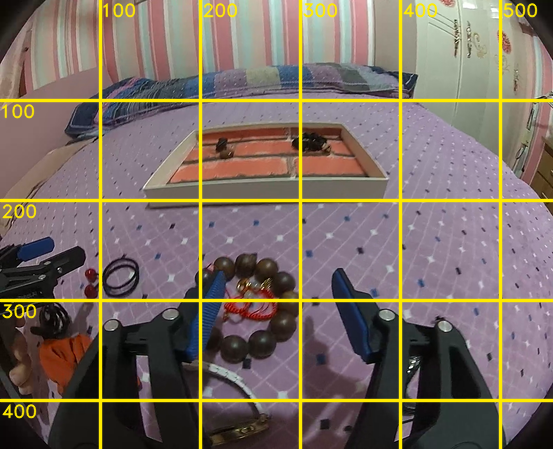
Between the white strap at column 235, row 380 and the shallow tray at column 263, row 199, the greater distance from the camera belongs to the shallow tray.
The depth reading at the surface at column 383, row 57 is 109.9 cm.
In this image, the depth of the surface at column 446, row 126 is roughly 59.9 cm.
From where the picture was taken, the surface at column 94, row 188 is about 35.7 cm away.
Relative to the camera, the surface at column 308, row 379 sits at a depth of 11.6 cm.
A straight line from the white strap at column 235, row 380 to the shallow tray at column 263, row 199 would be 20.5 cm long.
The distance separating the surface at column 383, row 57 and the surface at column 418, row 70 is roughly 44.4 cm.
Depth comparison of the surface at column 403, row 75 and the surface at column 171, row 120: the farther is the surface at column 403, row 75.
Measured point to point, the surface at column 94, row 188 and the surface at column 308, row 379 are 53.6 cm apart.
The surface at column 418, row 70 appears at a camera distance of 80.7 cm.
